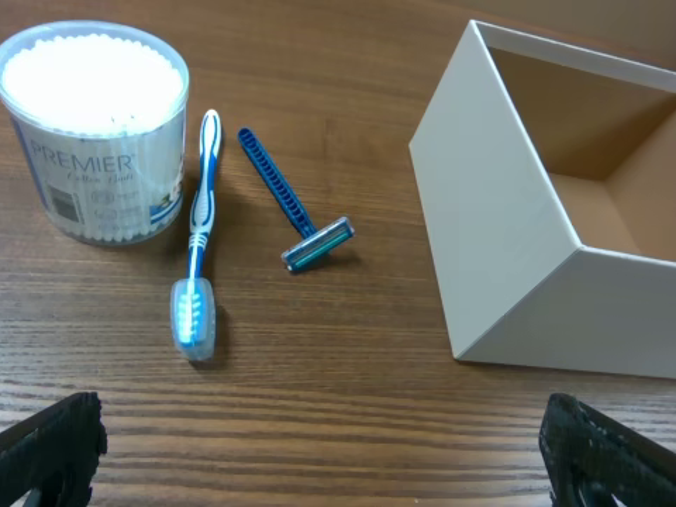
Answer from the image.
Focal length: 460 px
Does the spot at (509,168) or the spot at (656,196) sit farther from the camera?
spot at (656,196)

So which is further, the spot at (195,414) or the spot at (556,126)?
spot at (556,126)

Depth to the spot at (480,145), please. Give it in centimeters. Number only.
26.4

Pick the farther one: the spot at (168,33) or the spot at (597,345).
spot at (168,33)

If I drew a straight line from the spot at (656,196) to the spot at (509,168), how long would it be (centimeters)? Number only.
18.9

